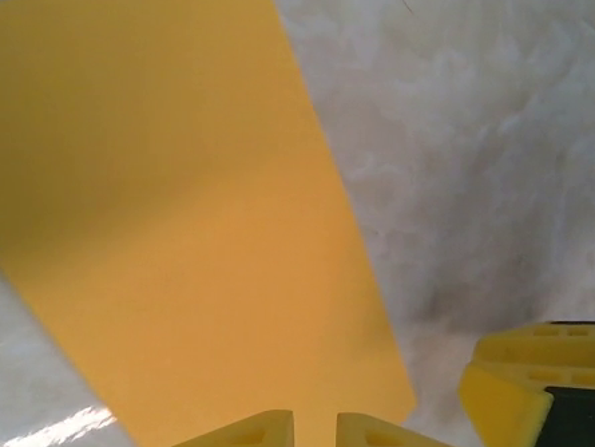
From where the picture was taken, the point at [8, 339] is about 4.8 inches away.
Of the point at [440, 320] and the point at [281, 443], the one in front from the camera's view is the point at [281, 443].
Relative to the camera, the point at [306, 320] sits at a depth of 7.0 inches.
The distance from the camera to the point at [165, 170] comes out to 5.5 inches.
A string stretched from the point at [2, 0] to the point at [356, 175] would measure 4.4 inches.
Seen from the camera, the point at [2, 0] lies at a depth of 4.5 inches.
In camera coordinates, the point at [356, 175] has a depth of 7.2 inches.
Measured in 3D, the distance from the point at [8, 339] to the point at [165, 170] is 2.2 inches.
